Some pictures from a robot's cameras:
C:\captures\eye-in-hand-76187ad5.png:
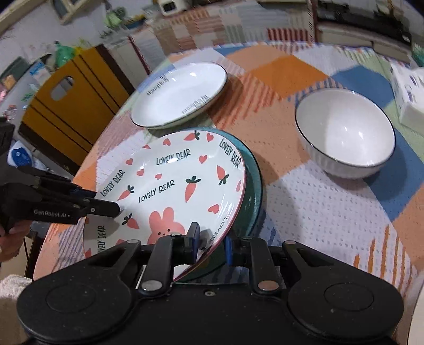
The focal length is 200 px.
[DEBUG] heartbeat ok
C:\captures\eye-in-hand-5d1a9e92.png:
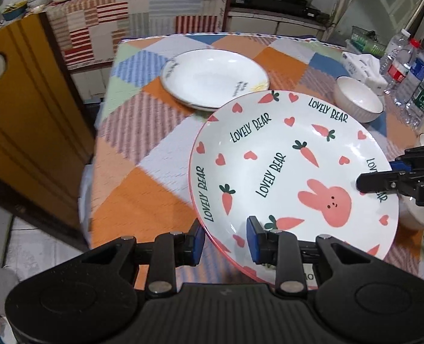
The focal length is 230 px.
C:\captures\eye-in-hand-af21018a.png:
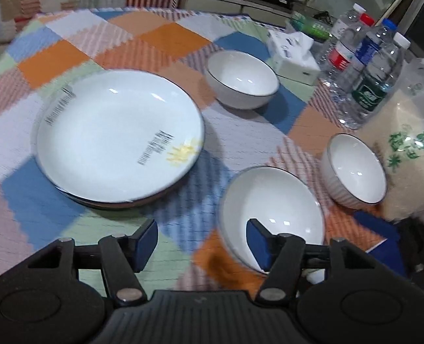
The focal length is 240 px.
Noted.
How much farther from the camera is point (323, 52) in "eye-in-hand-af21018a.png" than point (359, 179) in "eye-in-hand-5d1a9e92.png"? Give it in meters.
0.344 m
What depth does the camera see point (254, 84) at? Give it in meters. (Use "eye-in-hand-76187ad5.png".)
approximately 0.332 m
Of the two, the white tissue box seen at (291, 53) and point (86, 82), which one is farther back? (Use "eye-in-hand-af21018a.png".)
the white tissue box seen at (291, 53)
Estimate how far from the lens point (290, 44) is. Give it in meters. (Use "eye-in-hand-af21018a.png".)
approximately 0.468 m
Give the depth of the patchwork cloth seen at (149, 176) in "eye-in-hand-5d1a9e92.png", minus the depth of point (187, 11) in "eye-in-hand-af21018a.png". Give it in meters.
-0.269 m
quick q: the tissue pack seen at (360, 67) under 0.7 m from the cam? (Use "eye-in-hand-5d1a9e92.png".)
yes
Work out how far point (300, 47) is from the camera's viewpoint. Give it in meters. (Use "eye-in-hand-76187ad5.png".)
approximately 0.365 m
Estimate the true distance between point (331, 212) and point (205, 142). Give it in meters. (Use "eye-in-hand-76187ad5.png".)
approximately 0.159 m
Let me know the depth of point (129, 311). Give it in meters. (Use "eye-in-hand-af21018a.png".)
approximately 0.051 m
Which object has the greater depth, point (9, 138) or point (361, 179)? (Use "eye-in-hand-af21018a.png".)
point (361, 179)
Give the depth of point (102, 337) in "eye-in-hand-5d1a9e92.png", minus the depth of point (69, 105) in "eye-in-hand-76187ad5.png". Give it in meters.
-0.449 m
